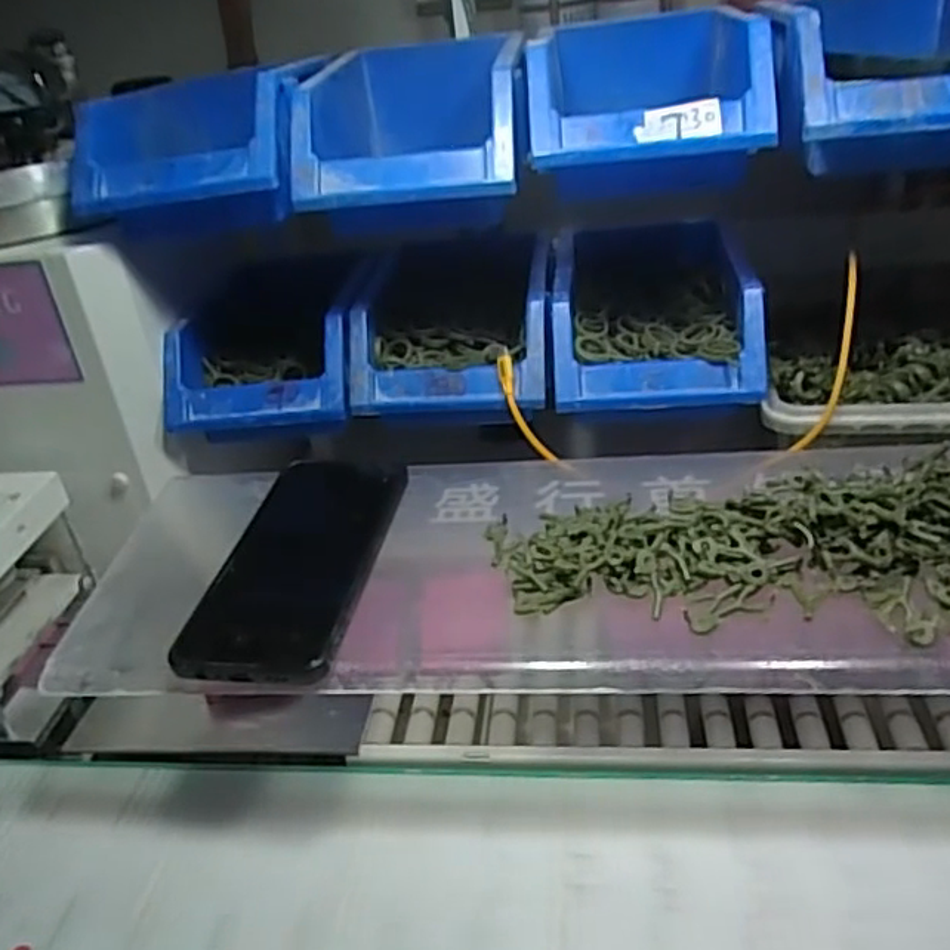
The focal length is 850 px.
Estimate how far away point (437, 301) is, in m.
0.55
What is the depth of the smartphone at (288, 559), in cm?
44.0
